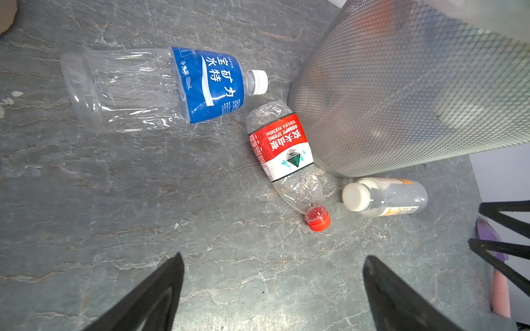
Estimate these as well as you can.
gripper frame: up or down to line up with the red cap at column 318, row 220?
Move down.
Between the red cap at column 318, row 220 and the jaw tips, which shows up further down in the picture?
The jaw tips are further down in the picture.
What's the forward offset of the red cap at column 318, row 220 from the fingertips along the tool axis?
Estimated 12.7 centimetres.
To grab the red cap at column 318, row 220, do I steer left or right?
That's right.
